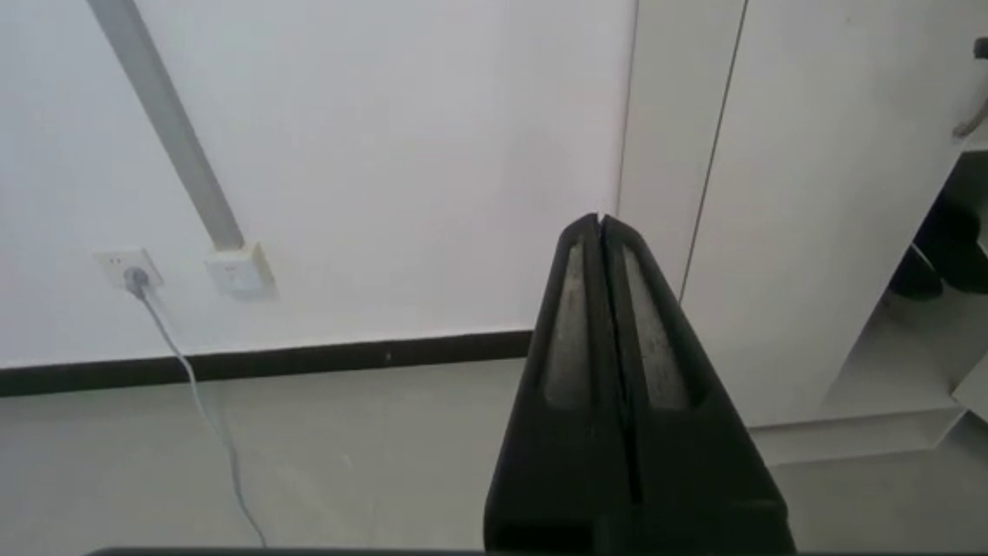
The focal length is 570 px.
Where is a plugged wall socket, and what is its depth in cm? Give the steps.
Location: (237, 268)
Endpoints: (212, 277), (266, 265)
Span in the image = √((266 - 212)² + (277 - 265)²) = 55 px
Actual span ≈ 8.0 cm
Distance from the camera = focal length × actual span / span in the image = 570 × 8.0 / 55 = 82.9 cm
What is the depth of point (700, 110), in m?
0.51
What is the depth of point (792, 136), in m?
0.51
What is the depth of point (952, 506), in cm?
94.5
